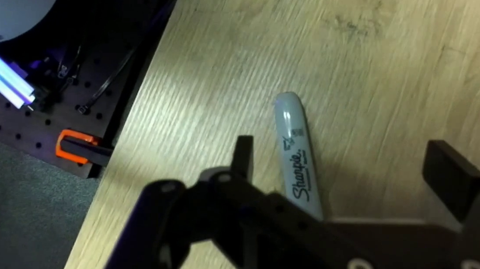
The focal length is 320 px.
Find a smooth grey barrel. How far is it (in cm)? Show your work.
Position in the image: (299, 158)
Edges: (280, 159), (311, 154)
Span in pixels = sqrt((311 - 280)^2 + (159 - 154)^2) = 31 px
Actual span: about 2.1 cm
Distance from the camera = focal length * actual span / span in pixels = 320 * 2.1 / 31 = 21.7 cm
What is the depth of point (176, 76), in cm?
23.9
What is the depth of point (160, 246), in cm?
8.3
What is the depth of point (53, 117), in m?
0.317
